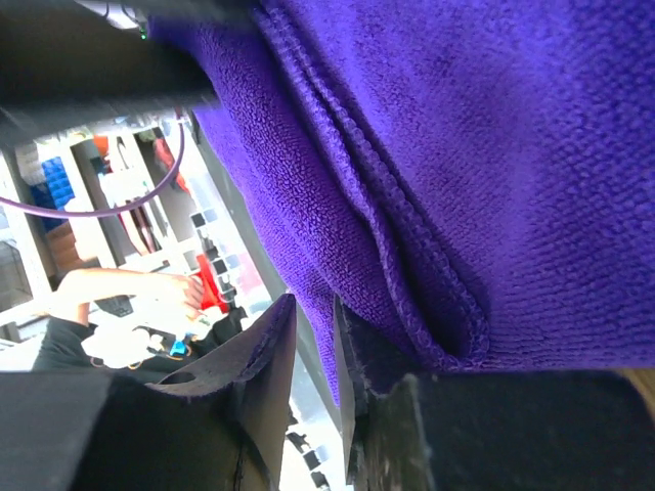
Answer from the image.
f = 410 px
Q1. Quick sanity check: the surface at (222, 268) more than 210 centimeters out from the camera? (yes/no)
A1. No.

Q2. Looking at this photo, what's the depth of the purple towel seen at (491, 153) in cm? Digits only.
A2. 8

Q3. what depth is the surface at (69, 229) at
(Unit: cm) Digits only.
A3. 217

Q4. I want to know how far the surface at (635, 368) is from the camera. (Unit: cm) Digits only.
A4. 7

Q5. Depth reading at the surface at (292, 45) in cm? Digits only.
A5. 12

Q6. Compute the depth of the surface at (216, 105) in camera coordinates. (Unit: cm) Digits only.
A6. 14

